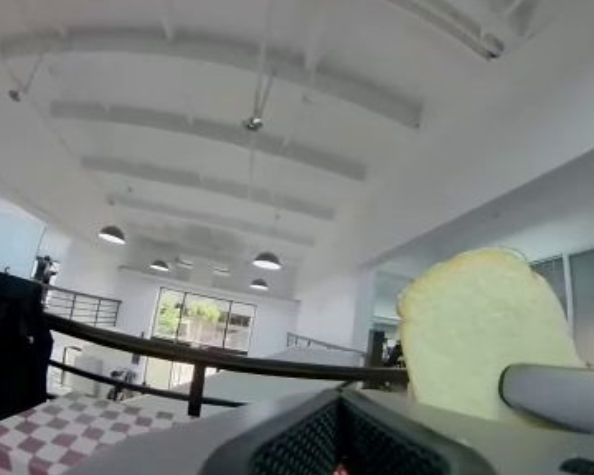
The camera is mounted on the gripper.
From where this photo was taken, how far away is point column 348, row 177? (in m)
3.978 m

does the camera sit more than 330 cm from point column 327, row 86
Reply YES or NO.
NO

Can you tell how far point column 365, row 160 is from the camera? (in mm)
3752 mm

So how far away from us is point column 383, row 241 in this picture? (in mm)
2936 mm

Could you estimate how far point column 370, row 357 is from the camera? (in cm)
256.0 cm

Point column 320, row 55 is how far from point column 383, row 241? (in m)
2.192 m

